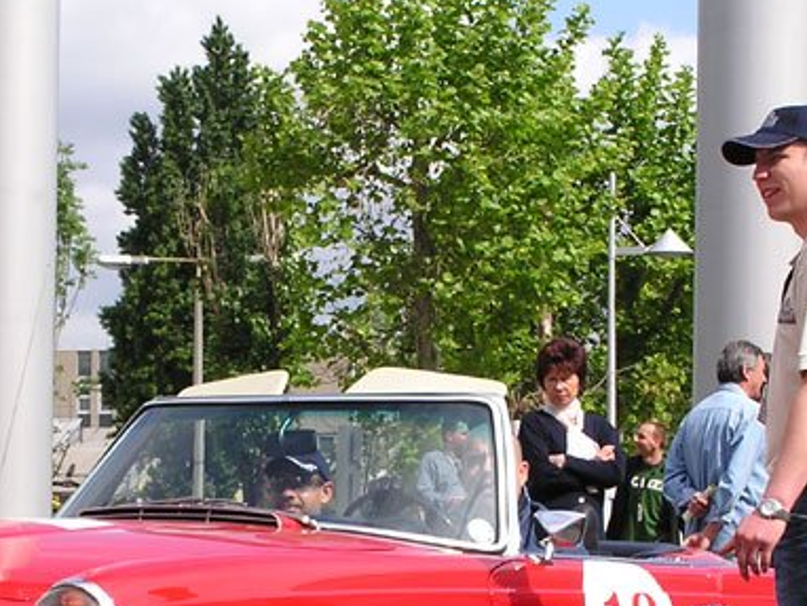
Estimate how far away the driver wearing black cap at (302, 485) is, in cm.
696.5
